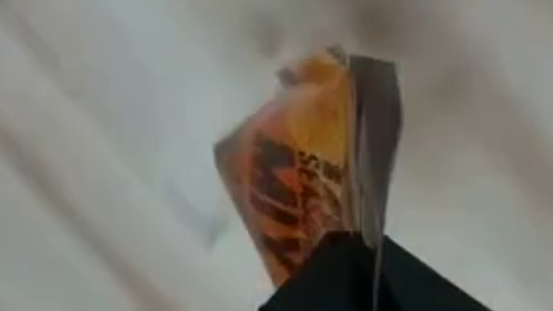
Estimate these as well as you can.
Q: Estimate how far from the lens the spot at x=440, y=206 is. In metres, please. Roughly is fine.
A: Close to 0.28 m.
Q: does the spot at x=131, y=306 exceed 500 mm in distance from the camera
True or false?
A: false
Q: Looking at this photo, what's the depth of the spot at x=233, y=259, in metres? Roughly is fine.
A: 0.29 m or so.
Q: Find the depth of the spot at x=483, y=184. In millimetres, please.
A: It's 276 mm away.
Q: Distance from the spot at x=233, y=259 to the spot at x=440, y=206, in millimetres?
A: About 96 mm.
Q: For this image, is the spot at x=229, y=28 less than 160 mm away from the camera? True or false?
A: false
